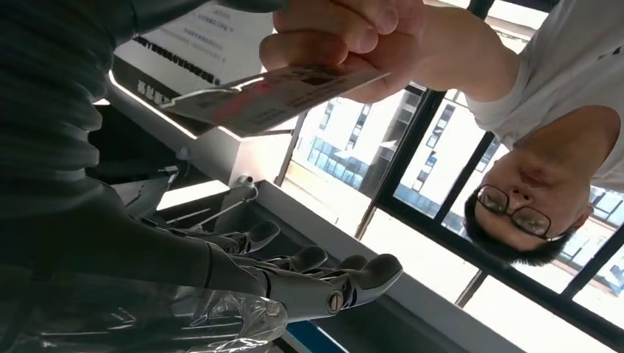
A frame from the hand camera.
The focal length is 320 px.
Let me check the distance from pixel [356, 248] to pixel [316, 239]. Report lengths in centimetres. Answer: 55.1 centimetres.
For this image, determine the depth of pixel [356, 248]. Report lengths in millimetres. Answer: 3944 millimetres.
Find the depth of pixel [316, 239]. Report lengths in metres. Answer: 4.186 metres.
